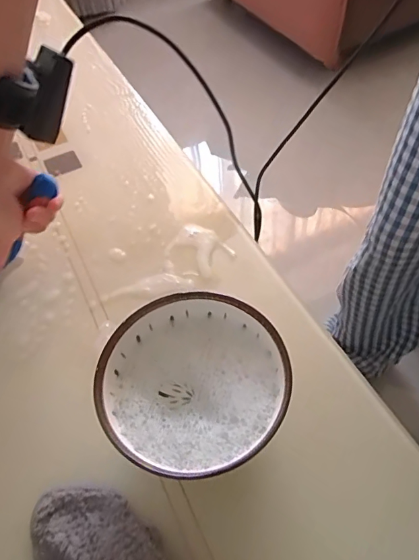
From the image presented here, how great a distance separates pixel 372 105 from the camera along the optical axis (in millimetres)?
1423

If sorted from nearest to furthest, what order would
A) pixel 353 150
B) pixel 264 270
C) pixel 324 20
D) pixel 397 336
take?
pixel 264 270
pixel 397 336
pixel 324 20
pixel 353 150

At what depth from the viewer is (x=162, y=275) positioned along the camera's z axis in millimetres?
428

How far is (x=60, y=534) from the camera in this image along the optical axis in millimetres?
289

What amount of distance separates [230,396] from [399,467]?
0.13m

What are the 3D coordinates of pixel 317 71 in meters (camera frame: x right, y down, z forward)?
(0.409, -0.785, 1.651)

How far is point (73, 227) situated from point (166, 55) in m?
1.07

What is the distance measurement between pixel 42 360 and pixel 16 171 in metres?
0.16

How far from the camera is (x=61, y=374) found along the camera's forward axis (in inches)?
14.64

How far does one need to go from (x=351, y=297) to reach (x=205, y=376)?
14.00 inches

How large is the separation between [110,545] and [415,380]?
2.390 ft

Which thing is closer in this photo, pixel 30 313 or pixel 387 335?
pixel 30 313

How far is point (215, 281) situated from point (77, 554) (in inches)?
9.47

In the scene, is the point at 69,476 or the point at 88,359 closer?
the point at 69,476

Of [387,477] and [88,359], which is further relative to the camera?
[88,359]

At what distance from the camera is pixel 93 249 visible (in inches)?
18.05

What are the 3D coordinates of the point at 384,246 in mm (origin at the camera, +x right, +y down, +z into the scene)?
(191, -36, 476)

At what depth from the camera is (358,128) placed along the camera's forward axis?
1453mm

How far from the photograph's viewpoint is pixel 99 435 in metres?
0.34

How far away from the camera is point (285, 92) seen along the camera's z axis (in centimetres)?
167.4

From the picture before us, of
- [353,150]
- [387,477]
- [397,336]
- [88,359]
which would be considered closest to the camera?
[387,477]

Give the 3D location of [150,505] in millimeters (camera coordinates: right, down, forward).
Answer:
(-42, 159, 309)

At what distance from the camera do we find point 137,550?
261 millimetres
